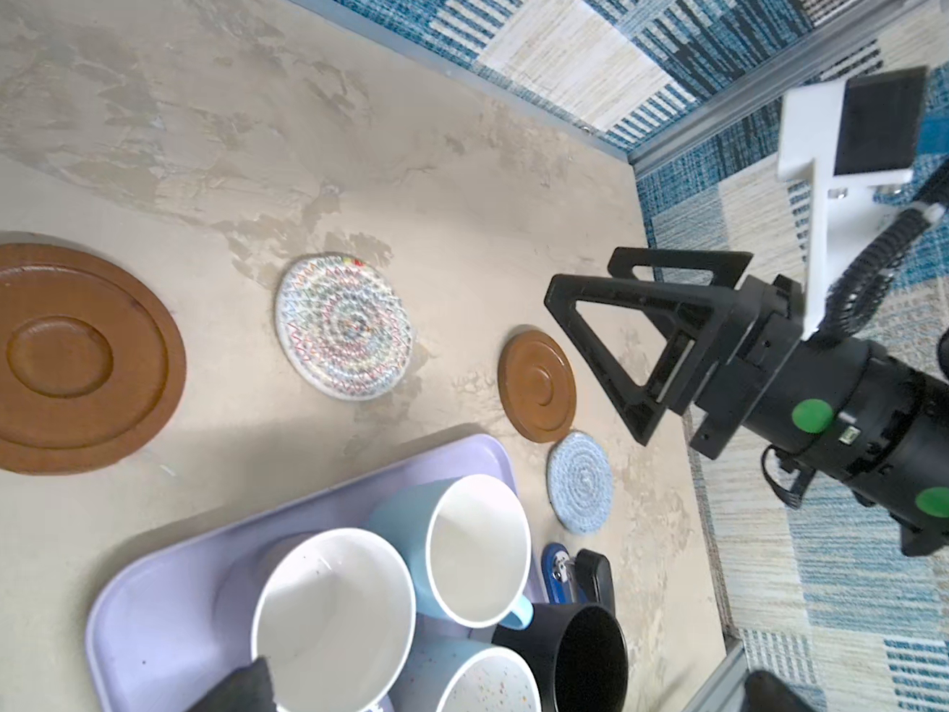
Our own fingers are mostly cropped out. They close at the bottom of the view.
Prompt: Can you confirm the lilac tray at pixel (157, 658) lies to the right of the end effector? Answer yes or no.
Response: no

Prompt: What move in the gripper's own frame would carry the fingertips to the brown coaster at pixel (36, 351)? (in centimeters)
Response: left 23.1 cm, up 0.7 cm and forward 17.4 cm

Prompt: How far should the end effector advance along its axis to be level with the lilac tray? (in centimeters)
Response: 11.9 cm

